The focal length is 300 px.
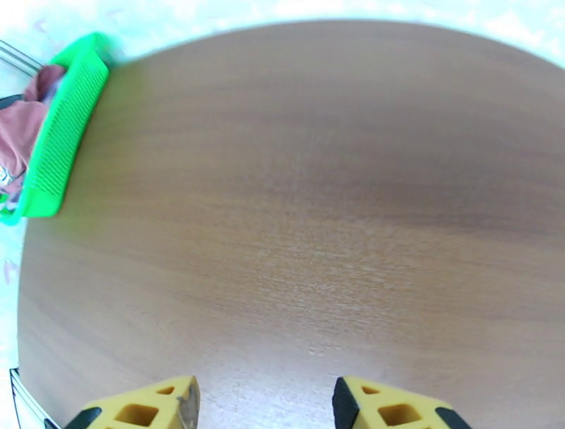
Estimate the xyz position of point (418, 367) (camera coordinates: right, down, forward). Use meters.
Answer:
(0.125, 0.117, 0.215)

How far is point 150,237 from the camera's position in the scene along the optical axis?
0.324 metres

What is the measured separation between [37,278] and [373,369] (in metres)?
0.559

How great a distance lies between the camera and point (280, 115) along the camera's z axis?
300mm

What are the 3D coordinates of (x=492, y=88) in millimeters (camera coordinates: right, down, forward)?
(247, -164, 229)

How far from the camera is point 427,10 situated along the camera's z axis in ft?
0.862

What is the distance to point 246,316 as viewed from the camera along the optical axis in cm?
27.2

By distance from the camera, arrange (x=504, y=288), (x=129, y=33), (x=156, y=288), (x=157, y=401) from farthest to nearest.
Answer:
(x=129, y=33) → (x=156, y=288) → (x=504, y=288) → (x=157, y=401)

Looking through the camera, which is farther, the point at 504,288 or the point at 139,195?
the point at 139,195

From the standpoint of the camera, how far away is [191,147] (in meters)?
0.329

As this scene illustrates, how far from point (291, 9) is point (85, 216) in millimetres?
429

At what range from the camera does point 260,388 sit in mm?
254

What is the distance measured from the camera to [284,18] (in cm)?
33.3

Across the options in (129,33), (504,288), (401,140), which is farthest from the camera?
(129,33)

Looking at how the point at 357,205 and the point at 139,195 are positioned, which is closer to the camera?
the point at 357,205

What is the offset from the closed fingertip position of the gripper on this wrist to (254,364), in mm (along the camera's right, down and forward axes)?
(-21, 75, 170)

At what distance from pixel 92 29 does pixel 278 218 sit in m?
0.528

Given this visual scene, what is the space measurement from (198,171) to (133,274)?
144mm

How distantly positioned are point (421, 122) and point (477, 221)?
0.110 m

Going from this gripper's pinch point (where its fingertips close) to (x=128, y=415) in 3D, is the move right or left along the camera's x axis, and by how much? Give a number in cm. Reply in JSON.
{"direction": "left", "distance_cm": 4.2}

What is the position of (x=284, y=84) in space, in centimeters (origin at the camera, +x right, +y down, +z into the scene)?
(1.1, -16.9, 30.6)

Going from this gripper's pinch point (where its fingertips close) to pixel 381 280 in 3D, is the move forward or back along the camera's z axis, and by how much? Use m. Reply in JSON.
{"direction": "forward", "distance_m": 0.151}

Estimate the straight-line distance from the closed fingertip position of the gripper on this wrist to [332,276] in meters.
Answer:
0.172

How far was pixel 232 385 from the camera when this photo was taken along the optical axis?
262mm

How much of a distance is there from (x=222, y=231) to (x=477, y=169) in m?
0.262

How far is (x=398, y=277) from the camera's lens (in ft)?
0.776

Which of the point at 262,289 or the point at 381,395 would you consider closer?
the point at 381,395
